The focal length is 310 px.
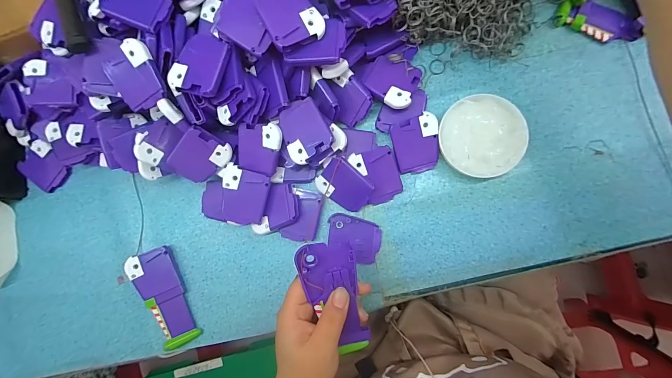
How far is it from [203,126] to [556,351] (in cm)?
53.5

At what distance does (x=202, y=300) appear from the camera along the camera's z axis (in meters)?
0.386

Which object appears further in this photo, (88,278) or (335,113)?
(88,278)

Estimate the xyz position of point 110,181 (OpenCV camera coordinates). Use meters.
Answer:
(-0.298, -0.010, 0.411)

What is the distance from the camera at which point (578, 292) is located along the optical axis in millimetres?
1006

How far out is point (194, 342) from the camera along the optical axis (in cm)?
38.2

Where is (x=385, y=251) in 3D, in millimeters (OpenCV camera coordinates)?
(57, 72, 362)

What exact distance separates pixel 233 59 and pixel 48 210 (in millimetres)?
348

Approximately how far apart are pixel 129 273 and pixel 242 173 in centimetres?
18.8

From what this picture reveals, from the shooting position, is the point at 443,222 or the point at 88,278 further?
the point at 88,278

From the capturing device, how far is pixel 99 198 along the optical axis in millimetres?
418

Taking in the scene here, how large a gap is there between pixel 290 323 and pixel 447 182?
22.6 centimetres

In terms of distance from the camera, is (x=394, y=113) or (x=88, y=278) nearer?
(x=394, y=113)

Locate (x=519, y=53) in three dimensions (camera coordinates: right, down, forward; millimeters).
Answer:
(211, -155, 358)

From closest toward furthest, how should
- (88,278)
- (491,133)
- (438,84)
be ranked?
(491,133)
(438,84)
(88,278)

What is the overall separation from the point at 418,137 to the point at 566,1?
22.7 cm

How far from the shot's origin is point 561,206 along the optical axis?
344 millimetres

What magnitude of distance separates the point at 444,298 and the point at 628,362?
80.9 cm

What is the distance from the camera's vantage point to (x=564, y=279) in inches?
40.98

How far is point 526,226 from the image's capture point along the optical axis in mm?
346

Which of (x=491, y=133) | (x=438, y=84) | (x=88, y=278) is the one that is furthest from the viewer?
(x=88, y=278)

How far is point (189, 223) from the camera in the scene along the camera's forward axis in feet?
1.299

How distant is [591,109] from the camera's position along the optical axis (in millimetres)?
348
